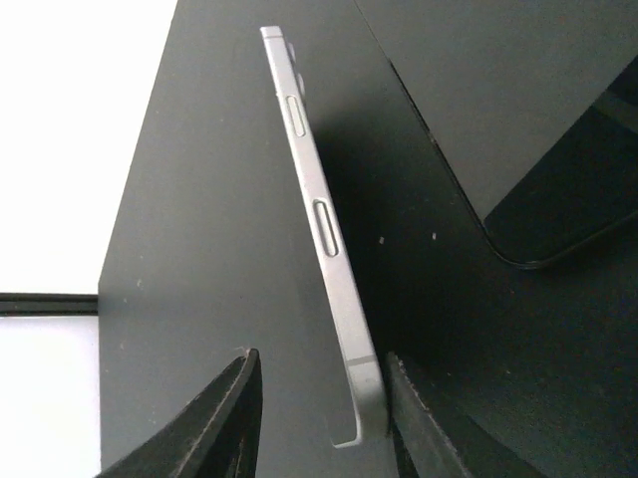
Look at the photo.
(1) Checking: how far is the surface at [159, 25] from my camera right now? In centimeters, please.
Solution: About 44.8 cm.
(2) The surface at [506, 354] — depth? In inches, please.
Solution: 3.9 in, roughly.
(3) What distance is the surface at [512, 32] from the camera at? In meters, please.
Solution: I'd say 0.100 m.
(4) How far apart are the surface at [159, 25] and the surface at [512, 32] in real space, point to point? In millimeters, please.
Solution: It comes to 464 mm.
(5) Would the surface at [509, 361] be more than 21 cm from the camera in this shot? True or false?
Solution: False.
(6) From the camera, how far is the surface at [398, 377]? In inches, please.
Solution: Looks like 3.4 in.
